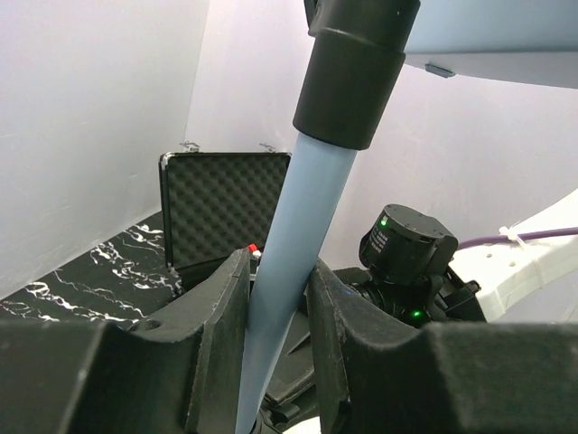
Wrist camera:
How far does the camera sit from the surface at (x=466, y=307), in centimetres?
About 32.8 cm.
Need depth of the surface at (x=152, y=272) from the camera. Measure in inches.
About 25.6 in.
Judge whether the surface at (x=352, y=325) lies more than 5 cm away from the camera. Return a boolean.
True
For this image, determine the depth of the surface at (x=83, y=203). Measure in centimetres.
About 61.5 cm.
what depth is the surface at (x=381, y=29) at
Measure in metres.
About 0.091 m.
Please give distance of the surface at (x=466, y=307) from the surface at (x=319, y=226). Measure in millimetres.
About 277 mm.
